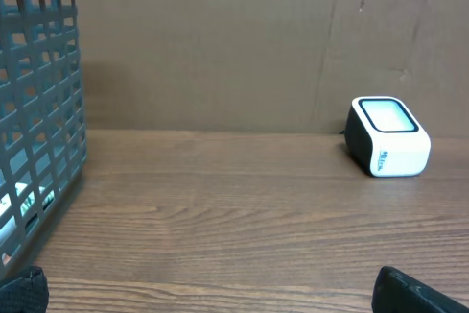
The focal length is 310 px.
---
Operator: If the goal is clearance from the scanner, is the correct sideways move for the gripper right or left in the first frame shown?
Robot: left
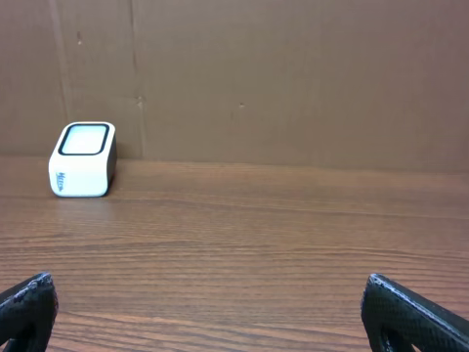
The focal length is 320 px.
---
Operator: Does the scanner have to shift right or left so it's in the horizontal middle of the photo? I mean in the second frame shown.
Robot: right
